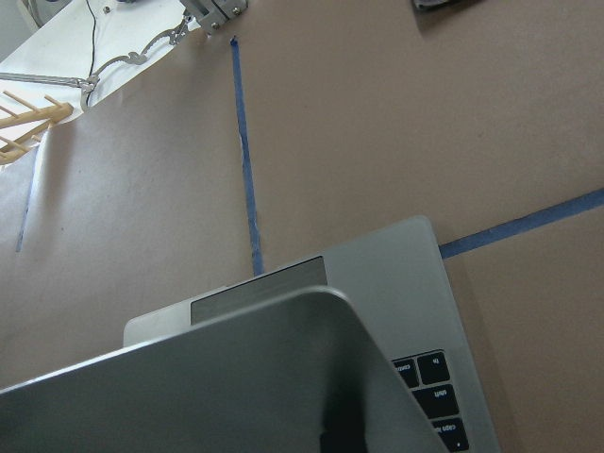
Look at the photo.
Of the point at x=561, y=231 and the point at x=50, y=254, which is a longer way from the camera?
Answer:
The point at x=50, y=254
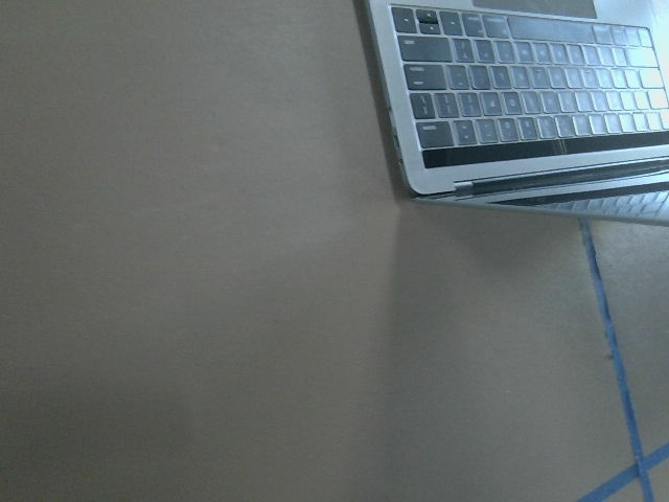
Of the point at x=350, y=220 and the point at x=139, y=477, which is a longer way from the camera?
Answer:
The point at x=350, y=220
